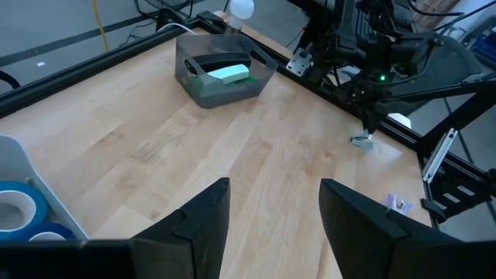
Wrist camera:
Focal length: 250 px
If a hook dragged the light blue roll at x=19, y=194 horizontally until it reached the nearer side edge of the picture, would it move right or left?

left

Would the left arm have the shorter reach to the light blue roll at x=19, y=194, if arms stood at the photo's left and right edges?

yes

